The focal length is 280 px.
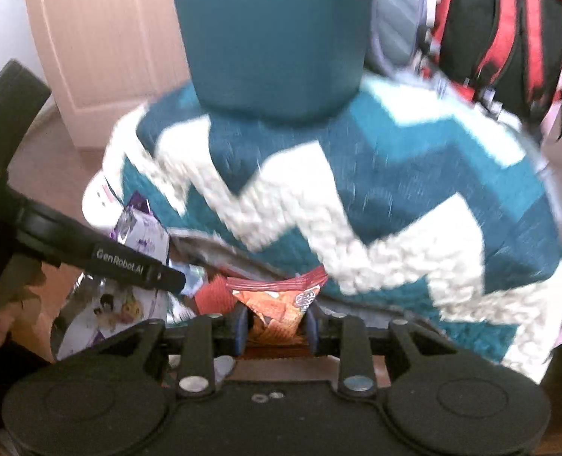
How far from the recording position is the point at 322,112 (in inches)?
11.37

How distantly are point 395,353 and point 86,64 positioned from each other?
119.2 centimetres

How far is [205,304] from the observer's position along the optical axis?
547mm

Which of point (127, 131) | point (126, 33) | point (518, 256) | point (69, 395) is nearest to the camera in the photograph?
point (69, 395)

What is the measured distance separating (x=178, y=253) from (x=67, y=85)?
37.74 inches

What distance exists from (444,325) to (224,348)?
0.321 metres

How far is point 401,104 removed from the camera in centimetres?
34.5

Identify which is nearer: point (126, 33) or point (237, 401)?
point (237, 401)

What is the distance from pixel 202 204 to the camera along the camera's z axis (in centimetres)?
34.5

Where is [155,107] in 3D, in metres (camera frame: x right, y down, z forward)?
(-0.185, -0.180, 0.354)

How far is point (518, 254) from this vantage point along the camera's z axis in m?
0.180

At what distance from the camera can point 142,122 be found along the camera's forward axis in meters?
0.328

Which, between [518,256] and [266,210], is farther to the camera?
[266,210]

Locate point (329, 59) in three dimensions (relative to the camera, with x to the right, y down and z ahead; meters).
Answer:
(0.049, -0.171, 0.242)

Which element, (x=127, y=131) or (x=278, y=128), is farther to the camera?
(x=127, y=131)

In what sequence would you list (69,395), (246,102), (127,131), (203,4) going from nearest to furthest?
(69,395) → (203,4) → (246,102) → (127,131)

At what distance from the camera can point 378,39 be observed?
38.8 centimetres

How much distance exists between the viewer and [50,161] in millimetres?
1024

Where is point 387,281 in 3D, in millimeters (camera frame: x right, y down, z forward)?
(112, 55, 272)

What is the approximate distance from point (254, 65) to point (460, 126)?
28.5cm

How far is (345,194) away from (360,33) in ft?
0.696

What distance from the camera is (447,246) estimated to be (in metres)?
0.207

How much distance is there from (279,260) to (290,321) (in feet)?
0.748
